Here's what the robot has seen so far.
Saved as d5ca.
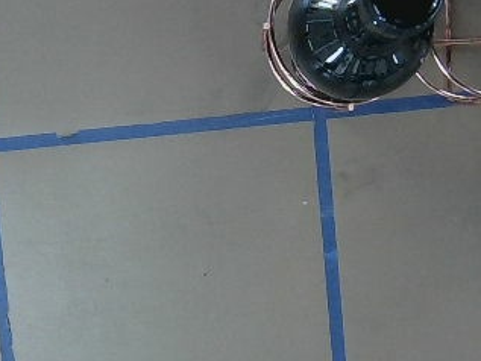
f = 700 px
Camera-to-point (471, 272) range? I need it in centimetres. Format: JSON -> {"answer_cm": 50.7}
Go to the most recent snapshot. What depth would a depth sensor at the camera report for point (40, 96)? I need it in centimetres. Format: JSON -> {"answer_cm": 50.2}
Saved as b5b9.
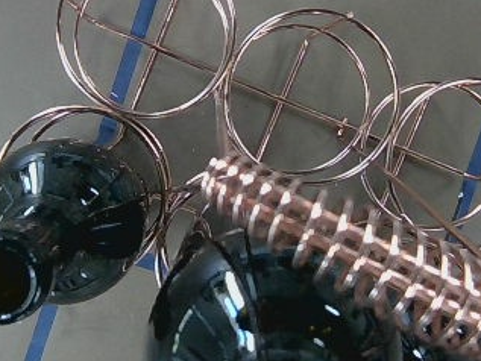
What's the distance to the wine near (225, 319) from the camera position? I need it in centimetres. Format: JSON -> {"answer_cm": 18.6}
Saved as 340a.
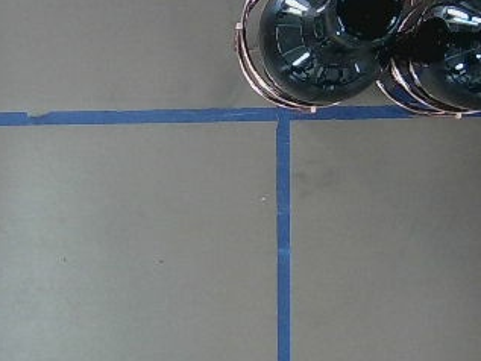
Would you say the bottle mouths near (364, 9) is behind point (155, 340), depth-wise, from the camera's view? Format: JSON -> {"answer": false}
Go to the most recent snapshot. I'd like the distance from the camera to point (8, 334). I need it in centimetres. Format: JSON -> {"answer_cm": 53.1}
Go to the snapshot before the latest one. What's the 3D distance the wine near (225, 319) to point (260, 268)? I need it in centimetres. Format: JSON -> {"answer_cm": 1.8}
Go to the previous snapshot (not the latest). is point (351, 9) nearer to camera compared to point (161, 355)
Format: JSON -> {"answer": false}
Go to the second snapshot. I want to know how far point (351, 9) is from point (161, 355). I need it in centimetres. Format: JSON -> {"answer_cm": 30.7}
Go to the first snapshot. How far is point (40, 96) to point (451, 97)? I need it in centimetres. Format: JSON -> {"answer_cm": 28.6}
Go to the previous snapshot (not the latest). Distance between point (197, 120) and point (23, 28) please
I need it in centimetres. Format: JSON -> {"answer_cm": 12.4}
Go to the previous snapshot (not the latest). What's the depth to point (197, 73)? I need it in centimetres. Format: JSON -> {"answer_cm": 44.4}
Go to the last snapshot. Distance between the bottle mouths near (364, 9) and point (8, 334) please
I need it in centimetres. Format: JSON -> {"answer_cm": 39.1}
